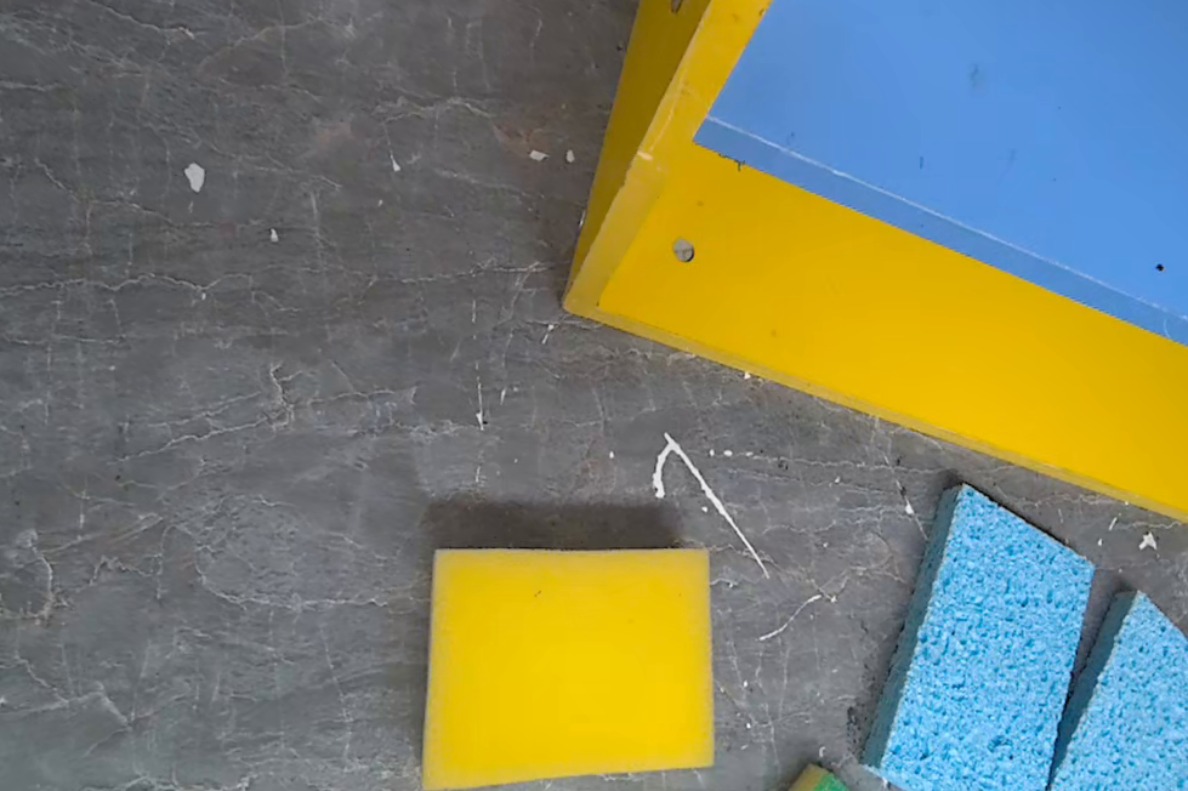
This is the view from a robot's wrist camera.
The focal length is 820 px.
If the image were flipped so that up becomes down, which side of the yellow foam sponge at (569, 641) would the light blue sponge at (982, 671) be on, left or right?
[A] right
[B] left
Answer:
A
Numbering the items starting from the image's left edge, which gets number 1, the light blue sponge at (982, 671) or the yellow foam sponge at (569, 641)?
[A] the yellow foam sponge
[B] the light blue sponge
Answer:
A
